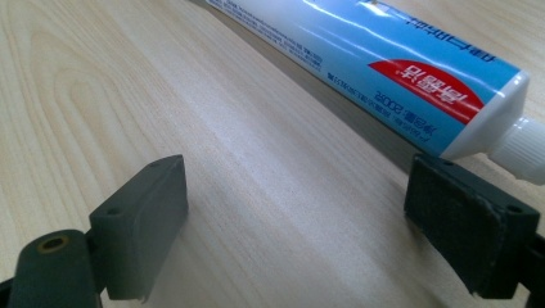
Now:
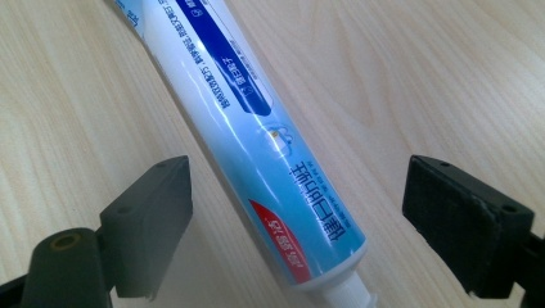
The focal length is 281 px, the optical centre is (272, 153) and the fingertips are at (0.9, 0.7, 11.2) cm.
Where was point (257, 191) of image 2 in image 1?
[376, 51]
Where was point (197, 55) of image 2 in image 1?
out of view
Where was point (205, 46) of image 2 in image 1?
out of view
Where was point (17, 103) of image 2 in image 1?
[95, 67]
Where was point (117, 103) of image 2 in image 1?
[193, 53]
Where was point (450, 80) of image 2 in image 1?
out of view
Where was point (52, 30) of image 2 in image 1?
[124, 14]
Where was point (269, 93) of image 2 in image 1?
out of view
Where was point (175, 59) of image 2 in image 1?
out of view
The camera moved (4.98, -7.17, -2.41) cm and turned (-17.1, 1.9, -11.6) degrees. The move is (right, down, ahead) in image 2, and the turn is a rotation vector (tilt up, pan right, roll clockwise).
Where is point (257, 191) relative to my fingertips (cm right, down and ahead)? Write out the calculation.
Same point in image 1: (376, 51)
Lens distortion: small
With the camera's turn undone = (376, 51) rotated by (17.1, -1.9, 11.6) degrees = (411, -28)
Shift in y = -28 - 191 = -219 px
Pixels from centre = -28 - 153 = -181 px
Depth = (focal length * move down - pixels from centre * move ahead) / shift = (281 * (-7.17) - (-181) * (-2.41)) / (-219) = (-2014.77 - 436.21) / (-219) = -2450.98 / (-219) = 11.2 cm
Right of the camera = (x - centre x) * depth / focal length = (257 - 272) * 11.2 / 281 = -0.6 cm
Down from the camera = (y - centre y) * depth / focal length = (191 - 153) * 11.2 / 281 = 1.5 cm
Offset = (right, down, depth) - fingertips = (-0.6, 1.5, 11.2) - (0.9, 0.7, 11.2) = (-1.5, 0.8, 0.0) cm
Between the fingers? yes
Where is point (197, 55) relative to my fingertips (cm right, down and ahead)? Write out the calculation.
Same point in image 1: out of view, so can't triangulate
Depth ≈ 12.3 cm
Right of the camera = (x - centre x) * depth / focal length = (197 - 272) * 12.3 / 281 = -3.3 cm
Down from the camera = (y - centre y) * depth / focal length = (55 - 153) * 12.3 / 281 = -4.3 cm
Offset = (right, down, depth) - fingertips = (-3.3, -4.3, 12.3) - (0.9, 0.7, 11.2) = (-4.2, -5.0, 1.1) cm
Between the fingers? no
